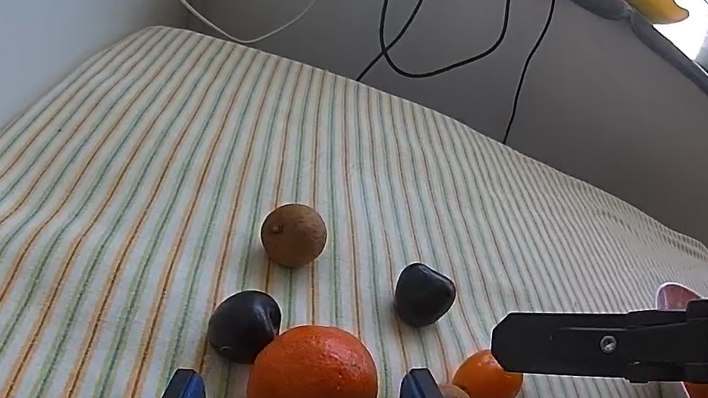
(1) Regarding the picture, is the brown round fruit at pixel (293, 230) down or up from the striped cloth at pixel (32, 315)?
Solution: Up
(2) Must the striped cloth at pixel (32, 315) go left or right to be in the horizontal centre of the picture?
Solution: Right
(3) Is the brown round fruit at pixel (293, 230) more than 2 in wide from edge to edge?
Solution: No
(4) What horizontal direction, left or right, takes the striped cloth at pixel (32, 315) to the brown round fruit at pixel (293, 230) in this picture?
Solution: Right
